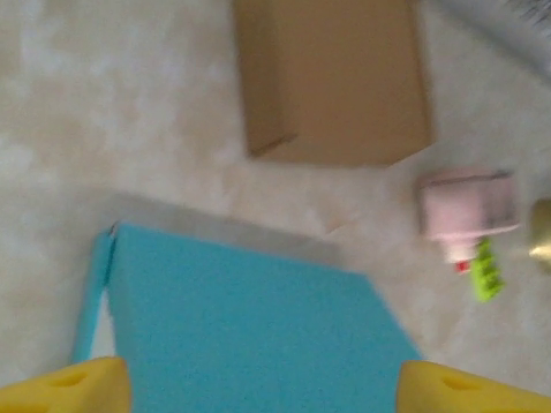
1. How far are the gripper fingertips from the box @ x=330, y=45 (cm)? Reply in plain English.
The gap from the gripper tips to the box @ x=330, y=45 is around 27.0 cm.
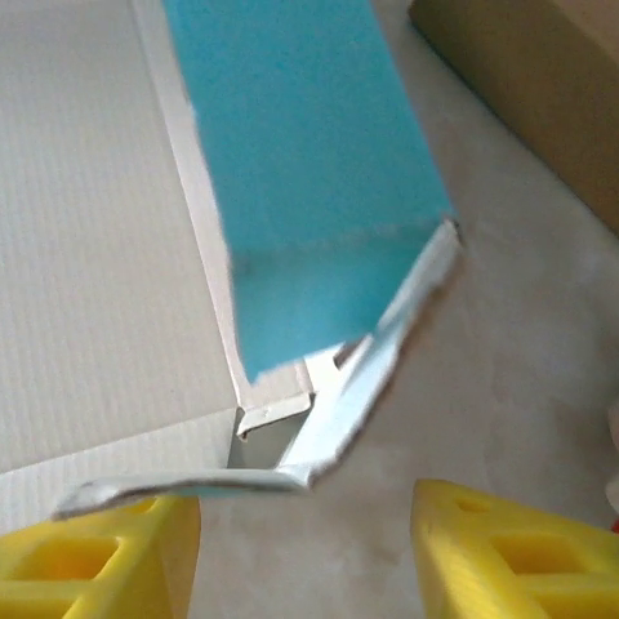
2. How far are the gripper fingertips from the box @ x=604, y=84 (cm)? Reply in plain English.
The gap from the gripper tips to the box @ x=604, y=84 is around 18.4 cm.
